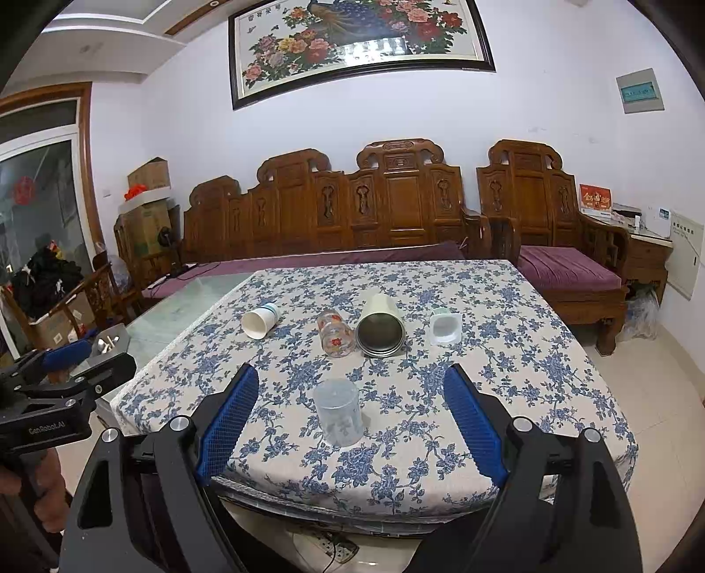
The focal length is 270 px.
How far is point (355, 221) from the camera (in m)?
1.588
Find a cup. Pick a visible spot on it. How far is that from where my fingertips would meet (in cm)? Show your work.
Where the fingertips would meet: pixel (353, 372), depth ≈ 12.9 cm
Cup: pixel (338, 412), depth ≈ 29.6 cm
Ahead = object depth - fingertip depth = 29.6 - 12.9 = 16.7 cm
Right of the fingertips ≈ -1.5 cm
Down from the fingertips ≈ 9.7 cm
Straight-line distance = √(ahead² + right² + down²) = √(16.7² + (-1.5)² + 9.7²) = 19.4 cm
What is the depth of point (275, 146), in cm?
158.8
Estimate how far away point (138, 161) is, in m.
1.784
